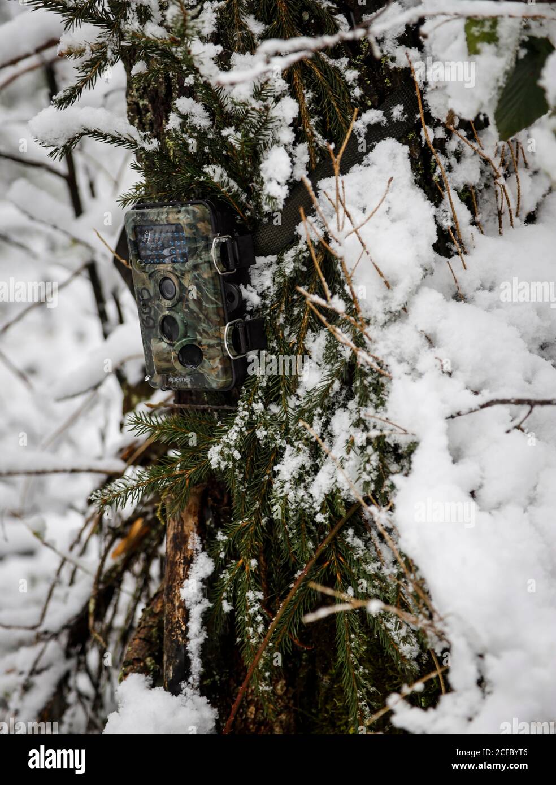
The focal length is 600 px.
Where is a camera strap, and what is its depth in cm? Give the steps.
Position in the image: (350, 157)
Edge pixels: (254, 251), (415, 92)
Apparent size = √((415 − 254)² + (251 − 92)²) = 226 px
Actual size ≈ 15.9 cm
Distance = focal length × actual size ÷ apparent size = 600 × 15.9 ÷ 226 = 42.2 cm
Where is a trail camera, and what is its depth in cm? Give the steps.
Position in the image: (192, 295)
Edge pixels: (177, 204), (208, 389)
Apparent size = √((208 − 177)² + (389 − 204)²) = 188 px
Actual size ≈ 13.6 cm
Distance = focal length × actual size ÷ apparent size = 600 × 13.6 ÷ 188 = 43.4 cm
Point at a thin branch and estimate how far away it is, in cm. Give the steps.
Position in the image: (283, 608)
Edge pixels: (224, 732), (356, 501)
Apparent size = √((356 − 224)² + (732 − 501)²) = 266 px
Actual size ≈ 18.3 cm
Distance = focal length × actual size ÷ apparent size = 600 × 18.3 ÷ 266 = 41.3 cm
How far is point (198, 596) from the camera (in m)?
0.481
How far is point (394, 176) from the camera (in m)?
0.421
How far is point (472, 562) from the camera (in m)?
0.348
